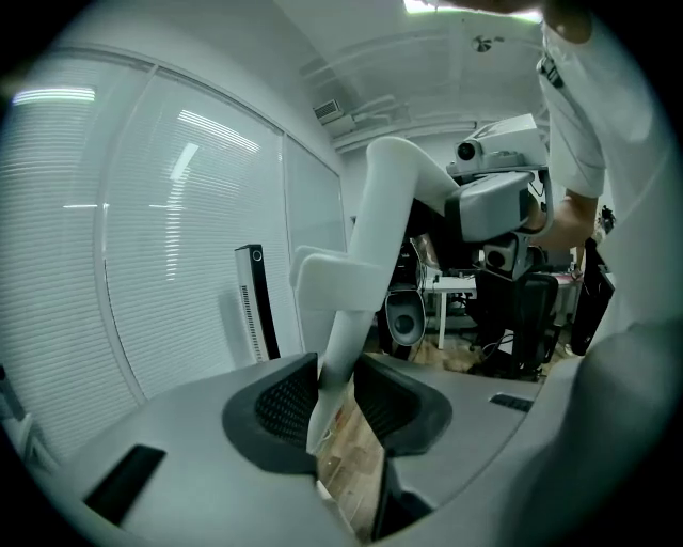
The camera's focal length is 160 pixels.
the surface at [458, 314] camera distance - 221.9 cm
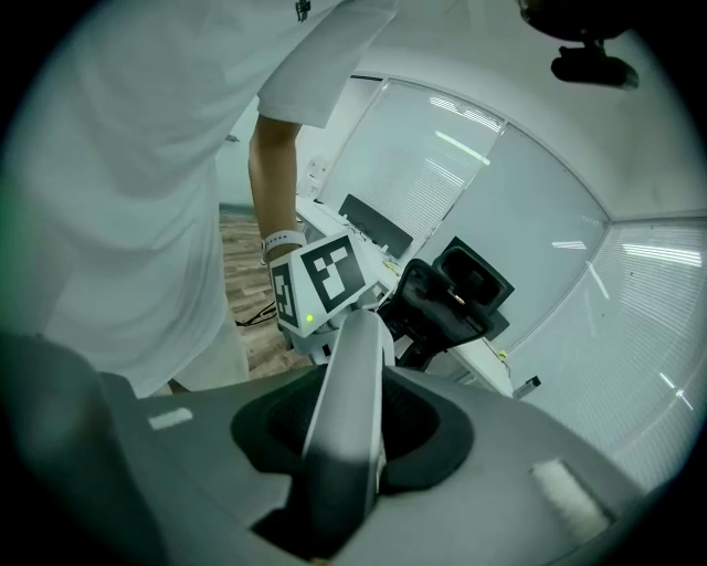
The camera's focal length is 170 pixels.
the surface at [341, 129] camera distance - 151.6 cm
